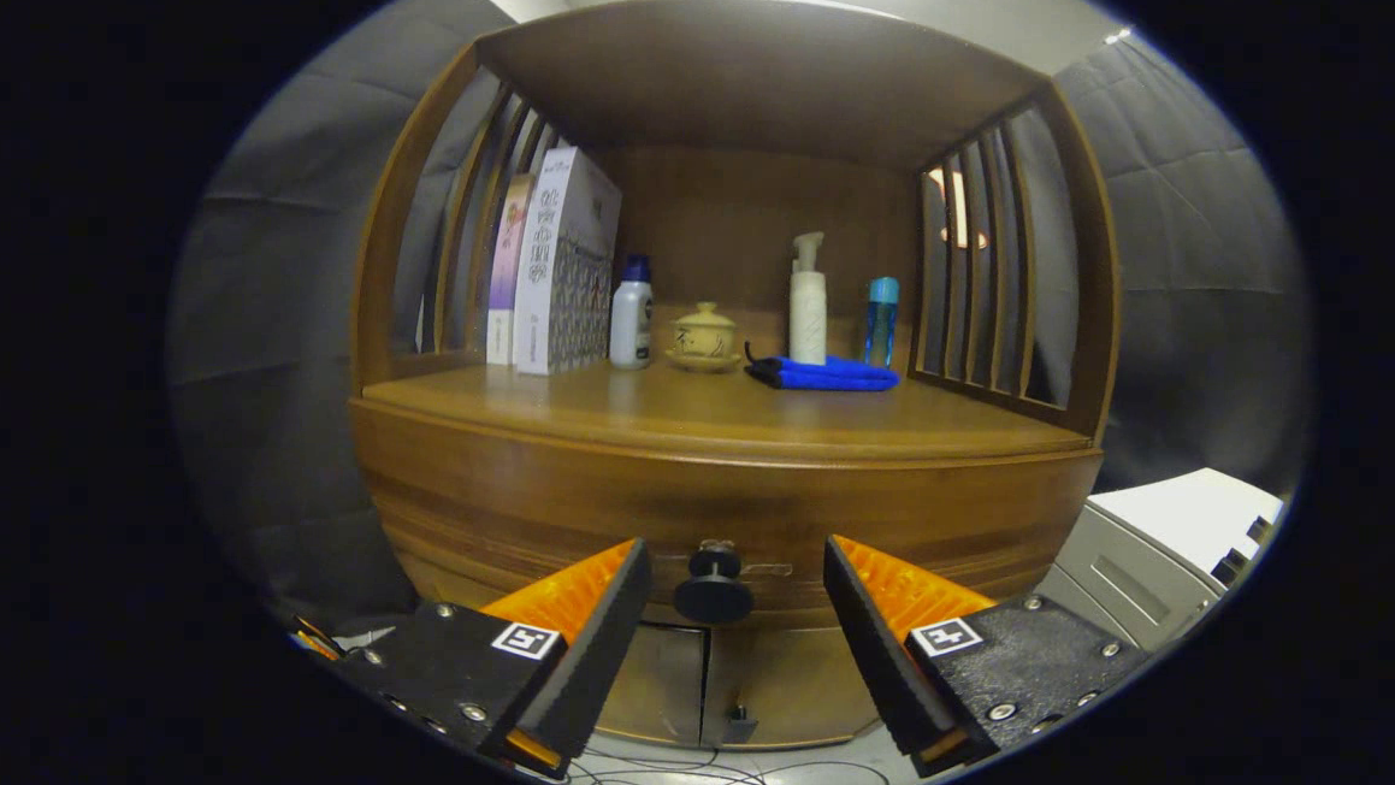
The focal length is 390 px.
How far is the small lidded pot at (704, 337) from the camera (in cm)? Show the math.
Real size ≈ 6.8 cm
Opposite edges: (672, 337), (736, 337)
Size in pixels = 736 - 672 = 64 px
Distance = focal length × real size / size in pixels = 390 × 6.8 / 64 = 41.4 cm
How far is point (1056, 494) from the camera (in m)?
0.19
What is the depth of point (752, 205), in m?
0.50
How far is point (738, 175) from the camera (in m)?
0.49
